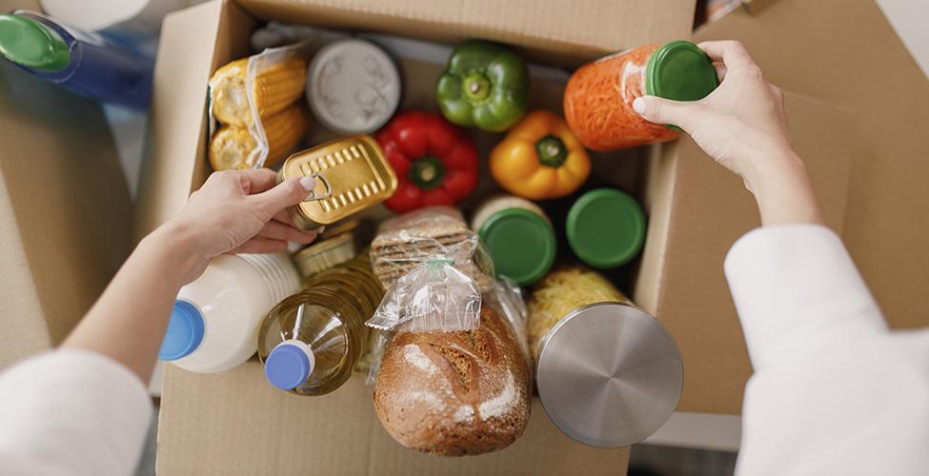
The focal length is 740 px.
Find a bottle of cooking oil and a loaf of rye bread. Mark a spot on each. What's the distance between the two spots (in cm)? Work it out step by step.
Bottle of cooking oil: at (319, 329), depth ≈ 59.2 cm
Loaf of rye bread: at (454, 389), depth ≈ 54.4 cm
Difference in the image plane ≈ 11.6 cm
Depth difference = 59.2 − 54.4 = 4.8 cm
Distance = √(difference in the image plane² + depth difference²) = √(11.6² + 4.8²) = 12.6 cm
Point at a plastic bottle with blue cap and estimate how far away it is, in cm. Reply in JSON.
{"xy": [226, 310], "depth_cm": 58.5}
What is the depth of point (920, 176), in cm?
73.1
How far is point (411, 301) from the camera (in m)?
0.594
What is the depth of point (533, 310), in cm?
70.6
